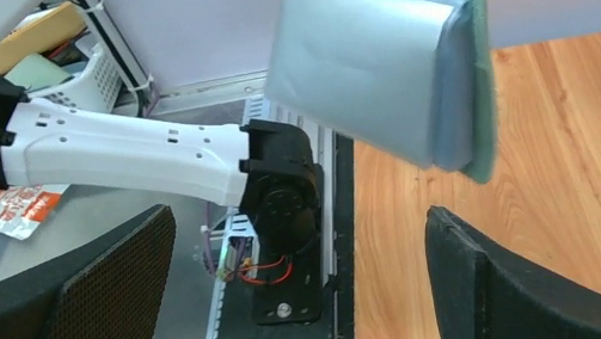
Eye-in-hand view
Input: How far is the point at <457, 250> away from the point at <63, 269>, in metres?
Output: Around 0.081 m.
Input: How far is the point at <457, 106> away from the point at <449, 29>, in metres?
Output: Around 0.029 m.
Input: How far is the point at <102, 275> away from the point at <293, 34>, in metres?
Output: Around 0.145 m.
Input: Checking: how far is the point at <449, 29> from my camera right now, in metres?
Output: Around 0.159 m.
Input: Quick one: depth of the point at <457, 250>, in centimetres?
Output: Around 11.4 cm.
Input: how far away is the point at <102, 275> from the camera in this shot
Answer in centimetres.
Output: Around 10.2 cm.
